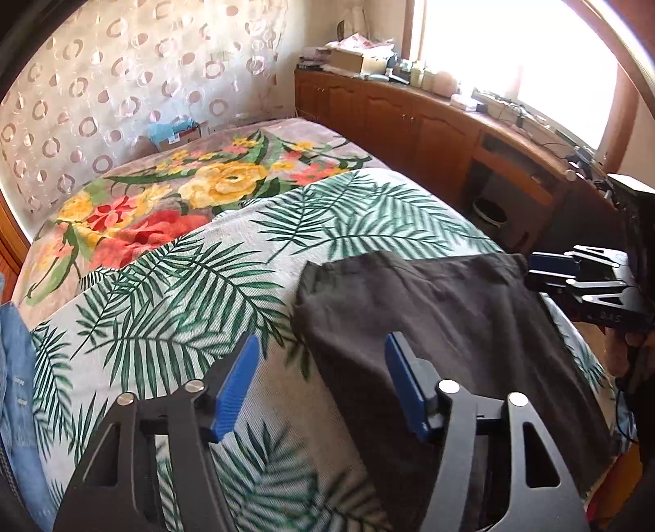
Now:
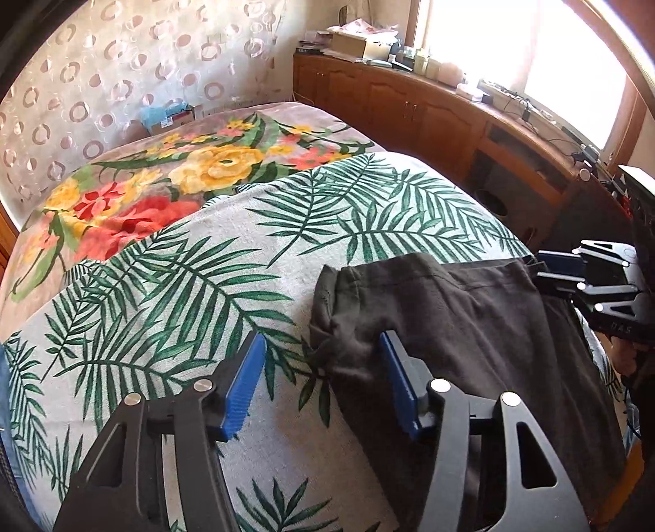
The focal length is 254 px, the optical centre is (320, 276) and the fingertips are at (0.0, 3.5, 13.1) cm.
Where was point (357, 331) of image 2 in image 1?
[331, 307]
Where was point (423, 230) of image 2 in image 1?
[395, 233]
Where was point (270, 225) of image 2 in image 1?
[269, 233]
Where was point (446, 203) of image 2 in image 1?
[419, 210]
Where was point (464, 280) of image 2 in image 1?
[426, 271]
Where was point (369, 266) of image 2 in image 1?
[343, 261]
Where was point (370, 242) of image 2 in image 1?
[348, 244]
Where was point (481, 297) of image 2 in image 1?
[442, 285]
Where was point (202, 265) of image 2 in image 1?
[215, 263]
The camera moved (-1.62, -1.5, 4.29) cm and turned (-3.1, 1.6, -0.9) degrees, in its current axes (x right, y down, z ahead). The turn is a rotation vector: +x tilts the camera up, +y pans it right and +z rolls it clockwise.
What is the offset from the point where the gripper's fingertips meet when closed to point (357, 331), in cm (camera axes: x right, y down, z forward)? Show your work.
Match in image 1: (331, 307)
Lens distortion: small
With the camera's turn undone = (331, 307) rotated by (3.1, -1.6, 0.9) degrees = (323, 293)
Disparity in y = 293 - 331 = -38 px
Pixels from centre = 293 - 276 = 17 px
Depth = (focal length * move down - pixels from centre * move ahead) / disparity = (254 * (-1.5) - 17 * 4.29) / (-38) = (-381 - 72.93) / (-38) = -453.93 / (-38) = 11.9 cm
Right of the camera = (x - centre x) * depth / focal length = (357 - 320) * 11.9 / 254 = 1.7 cm
Down from the camera = (y - centre y) * depth / focal length = (331 - 276) * 11.9 / 254 = 2.6 cm
From the fingertips = (right, down, depth) - fingertips = (1.7, 2.6, 11.9) - (0.0, 3.5, 13.1) = (1.7, -0.9, -1.2) cm
If I closed now, would that point be between the fingertips? maybe
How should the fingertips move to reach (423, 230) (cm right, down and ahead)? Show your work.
Match in image 1: (395, 233)
Lens distortion: too large to triangulate
Estimated depth: about 18.3 cm
Right of the camera: about 8.0 cm
Down from the camera: about -3.5 cm
From the fingertips = (right, down, depth) - fingertips = (8.0, -3.5, 18.3) - (0.0, 3.5, 13.1) = (8.0, -7.0, 5.2) cm
If I closed now, would that point be between the fingertips? no
